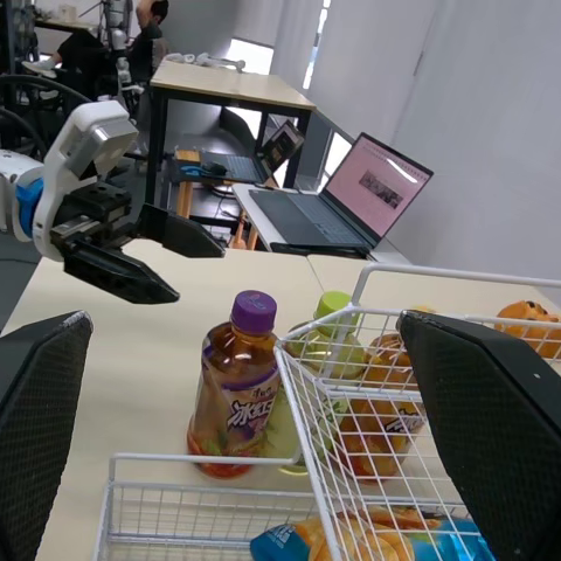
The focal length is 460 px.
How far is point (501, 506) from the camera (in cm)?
7.1
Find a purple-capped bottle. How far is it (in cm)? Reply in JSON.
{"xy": [239, 385], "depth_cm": 31.1}
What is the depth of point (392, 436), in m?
0.339
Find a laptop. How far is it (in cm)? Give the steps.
Location: (376, 181)
Edges: (284, 237), (419, 164)
Apparent size = √((419 - 284)² + (237 - 164)²) = 153 px
True size ≈ 36.5 cm
Distance = focal length × true size / apparent size = 460 × 36.5 / 153 = 109.7 cm
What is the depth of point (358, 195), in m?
1.197
